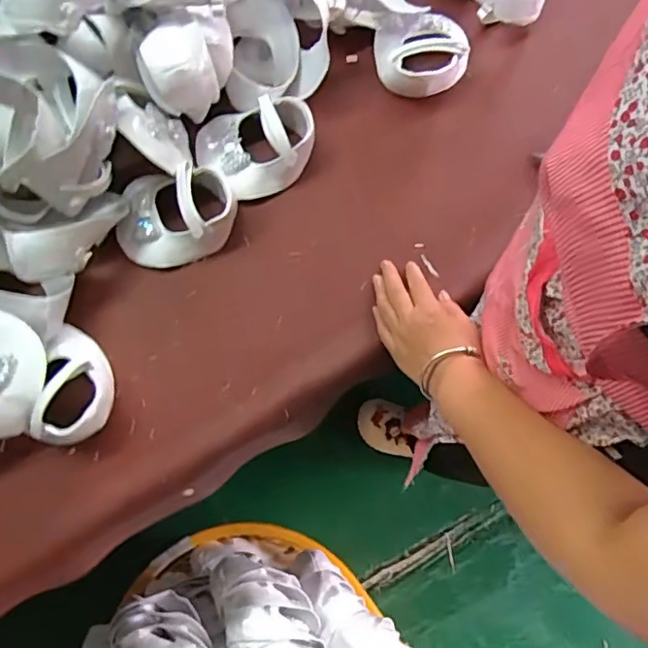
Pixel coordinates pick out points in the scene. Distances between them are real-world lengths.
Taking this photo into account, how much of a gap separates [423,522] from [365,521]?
131 mm

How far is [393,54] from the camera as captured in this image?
0.693 metres

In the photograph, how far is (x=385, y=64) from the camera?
70.8cm

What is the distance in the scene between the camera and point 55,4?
1.744ft

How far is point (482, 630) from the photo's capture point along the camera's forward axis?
1.203 meters

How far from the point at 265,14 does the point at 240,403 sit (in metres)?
0.462

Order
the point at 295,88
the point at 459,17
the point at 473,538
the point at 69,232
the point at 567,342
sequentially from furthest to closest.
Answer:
the point at 473,538, the point at 459,17, the point at 295,88, the point at 69,232, the point at 567,342

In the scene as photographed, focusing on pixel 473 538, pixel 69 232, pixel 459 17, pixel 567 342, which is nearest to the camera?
pixel 567 342

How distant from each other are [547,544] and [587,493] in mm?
43

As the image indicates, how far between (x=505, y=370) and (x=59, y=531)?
45.8 centimetres

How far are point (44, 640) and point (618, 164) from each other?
1.492 metres

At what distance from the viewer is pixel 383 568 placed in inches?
48.52

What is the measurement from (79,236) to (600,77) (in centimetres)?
48.8

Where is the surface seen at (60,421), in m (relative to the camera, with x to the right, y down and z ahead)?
(-0.261, 0.097, 0.560)

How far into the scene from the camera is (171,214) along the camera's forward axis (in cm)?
64.8

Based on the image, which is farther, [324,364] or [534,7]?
[534,7]

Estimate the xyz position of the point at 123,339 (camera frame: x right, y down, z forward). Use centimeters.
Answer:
(-22.2, 1.7, 62.6)

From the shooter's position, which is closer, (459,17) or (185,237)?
(185,237)

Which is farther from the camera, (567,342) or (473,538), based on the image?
(473,538)

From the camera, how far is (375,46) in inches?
28.17

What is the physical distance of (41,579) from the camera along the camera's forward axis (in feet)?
1.898

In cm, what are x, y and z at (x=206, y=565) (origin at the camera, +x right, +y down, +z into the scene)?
(-19.5, 39.9, 93.4)

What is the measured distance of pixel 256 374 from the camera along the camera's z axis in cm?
60.8
